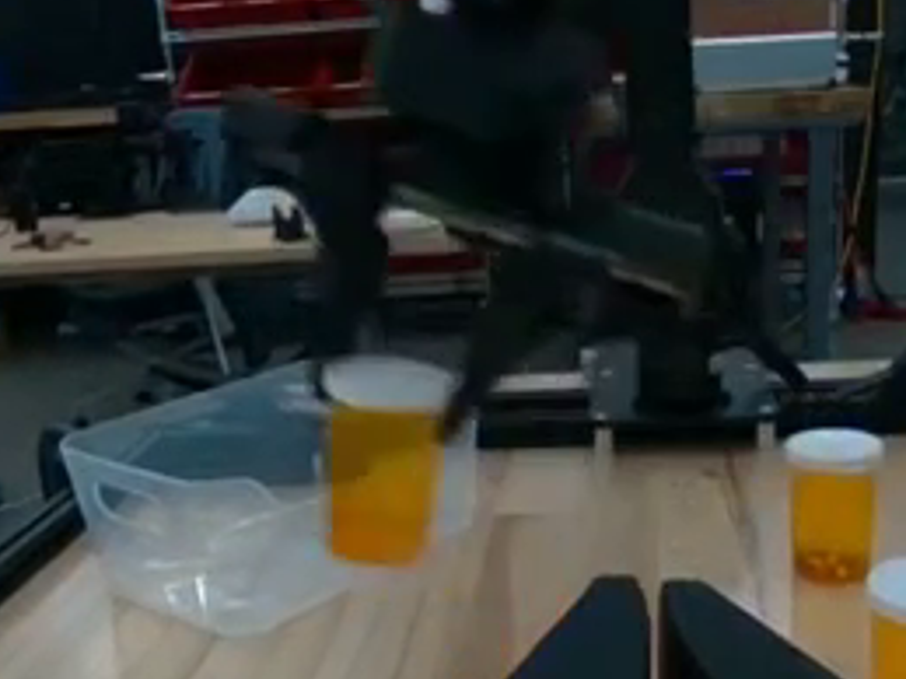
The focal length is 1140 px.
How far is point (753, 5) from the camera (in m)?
2.739
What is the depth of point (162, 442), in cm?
64.1
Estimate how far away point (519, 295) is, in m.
0.395
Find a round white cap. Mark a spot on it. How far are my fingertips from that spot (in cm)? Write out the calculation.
Where the fingertips would meet: at (669, 642), depth ~ 11.0 cm
Round white cap: at (383, 383), depth ~ 41.1 cm
Forward = object depth - fingertip depth = 41.1 - 11.0 = 30.1 cm
Right of the fingertips ~ -7.6 cm
Down from the fingertips ~ -4.1 cm
Total distance = sqrt(forward**2 + right**2 + down**2) = sqrt(30.1**2 + (-7.6)**2 + (-4.1)**2) = 31.3 cm
